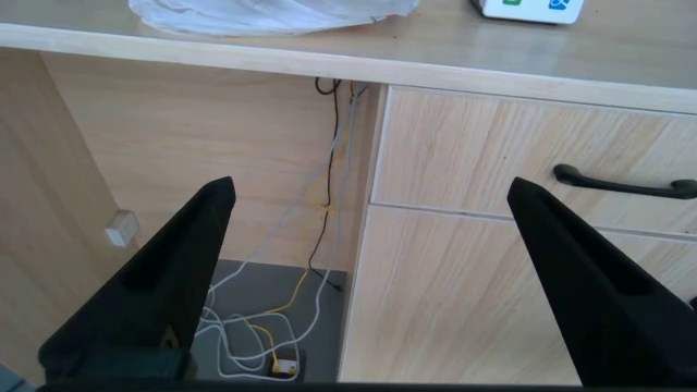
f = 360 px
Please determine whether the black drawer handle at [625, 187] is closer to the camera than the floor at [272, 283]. yes
